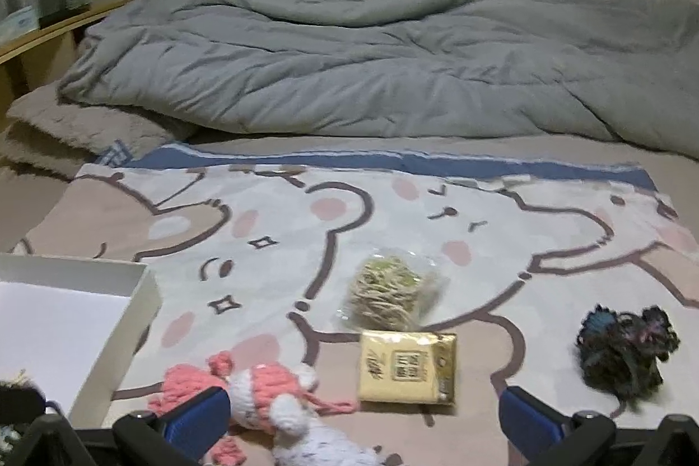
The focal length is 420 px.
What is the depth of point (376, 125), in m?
0.690
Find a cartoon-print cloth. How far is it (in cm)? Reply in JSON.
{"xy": [254, 253], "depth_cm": 45.2}
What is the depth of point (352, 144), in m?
0.674
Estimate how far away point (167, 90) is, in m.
0.640
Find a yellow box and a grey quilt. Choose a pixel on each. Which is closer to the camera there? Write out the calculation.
Yellow box: pixel (401, 367), depth ~ 30.1 cm
Grey quilt: pixel (488, 61), depth ~ 67.3 cm
Compare the depths: 30.1 < 67.3
Answer: yellow box
